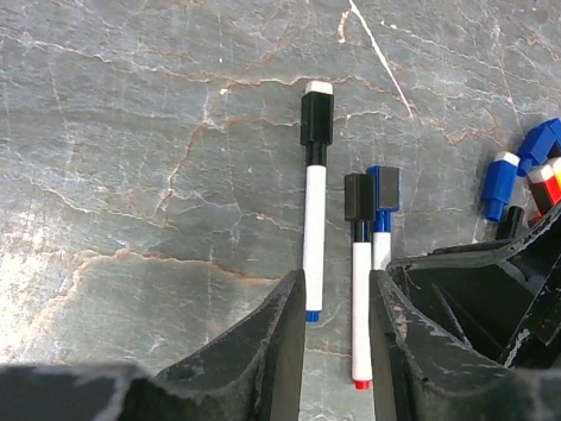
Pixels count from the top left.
What is the lateral distance, with direction, from the gripper tips to the square black plastic cap at (358, 186)?

10mm to the right

From this vantage point, how far off is the square black plastic cap at (358, 186)?

224mm

